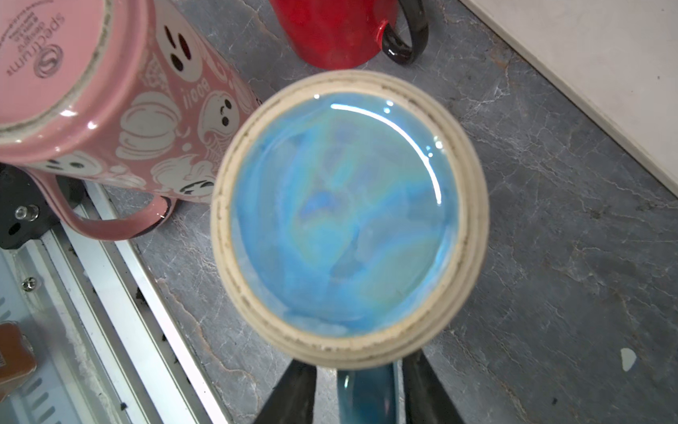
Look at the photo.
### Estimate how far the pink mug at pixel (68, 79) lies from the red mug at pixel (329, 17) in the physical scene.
Close to 12.8 cm.

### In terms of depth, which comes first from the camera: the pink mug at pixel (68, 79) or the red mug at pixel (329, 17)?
the pink mug

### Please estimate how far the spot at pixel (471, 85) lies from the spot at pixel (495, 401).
The distance is about 19.5 cm.

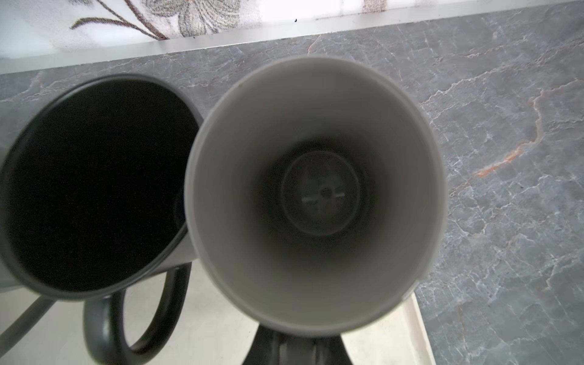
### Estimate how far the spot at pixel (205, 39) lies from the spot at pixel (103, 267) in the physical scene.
Close to 23.4 cm.

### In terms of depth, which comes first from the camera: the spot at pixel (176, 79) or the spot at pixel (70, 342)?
the spot at pixel (70, 342)

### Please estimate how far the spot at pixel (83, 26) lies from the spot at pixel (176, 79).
The distance is about 13.5 cm.

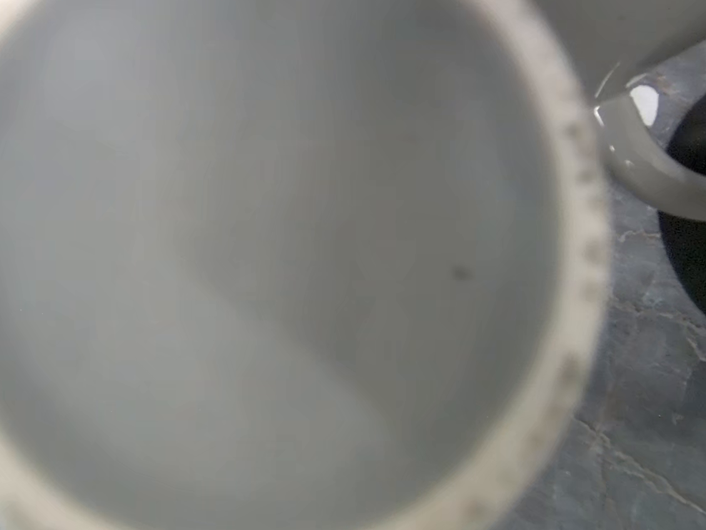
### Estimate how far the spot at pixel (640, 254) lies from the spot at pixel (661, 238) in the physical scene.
Close to 0.8 cm.

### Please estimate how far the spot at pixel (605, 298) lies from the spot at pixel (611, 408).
The distance is about 3.1 cm.

